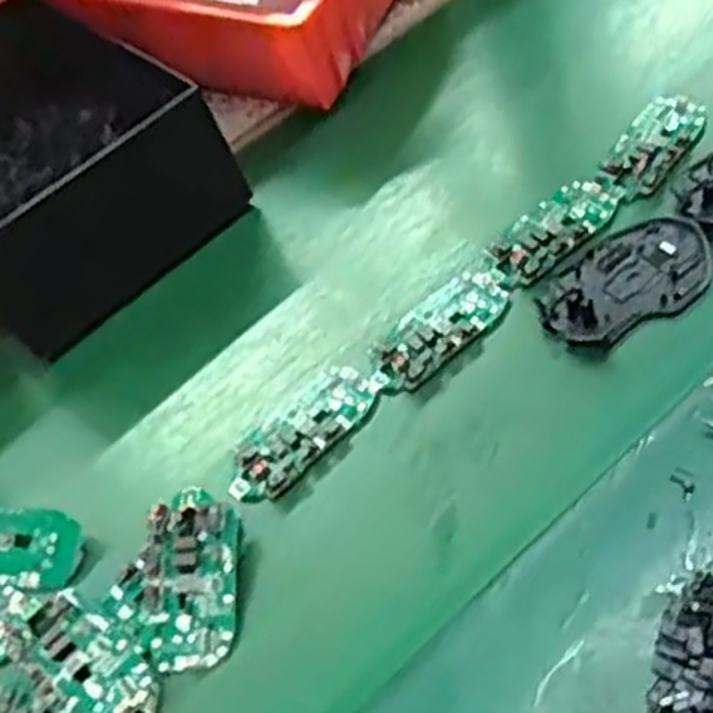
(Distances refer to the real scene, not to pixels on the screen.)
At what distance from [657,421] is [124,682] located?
30.6cm

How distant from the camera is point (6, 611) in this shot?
547 millimetres

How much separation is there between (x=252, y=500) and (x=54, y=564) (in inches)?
4.40

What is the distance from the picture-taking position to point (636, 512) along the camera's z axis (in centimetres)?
46.9

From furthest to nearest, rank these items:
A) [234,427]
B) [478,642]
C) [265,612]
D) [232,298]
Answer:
1. [232,298]
2. [234,427]
3. [265,612]
4. [478,642]

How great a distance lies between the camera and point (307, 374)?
1.970ft

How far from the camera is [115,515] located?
0.57m

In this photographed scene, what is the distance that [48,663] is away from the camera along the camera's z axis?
0.51 metres

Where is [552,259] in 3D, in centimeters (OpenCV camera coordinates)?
(12.3, -5.9, 59.8)

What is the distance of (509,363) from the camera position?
1.842 feet

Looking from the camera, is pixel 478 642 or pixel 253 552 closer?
pixel 478 642

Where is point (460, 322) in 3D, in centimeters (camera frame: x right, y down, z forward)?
(6.5, -1.9, 58.9)

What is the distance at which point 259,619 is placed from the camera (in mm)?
499

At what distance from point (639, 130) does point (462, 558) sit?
342 mm

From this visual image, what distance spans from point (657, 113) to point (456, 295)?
198mm

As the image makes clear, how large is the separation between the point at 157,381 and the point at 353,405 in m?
0.29

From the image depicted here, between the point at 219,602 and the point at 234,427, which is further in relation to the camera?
the point at 234,427

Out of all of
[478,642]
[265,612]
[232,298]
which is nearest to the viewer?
[478,642]

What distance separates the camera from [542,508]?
48.8 cm

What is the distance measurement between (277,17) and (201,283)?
0.21m

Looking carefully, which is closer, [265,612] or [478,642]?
[478,642]

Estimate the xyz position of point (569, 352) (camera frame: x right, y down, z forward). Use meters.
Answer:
(0.125, -0.002, 0.555)

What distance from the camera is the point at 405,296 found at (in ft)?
2.02
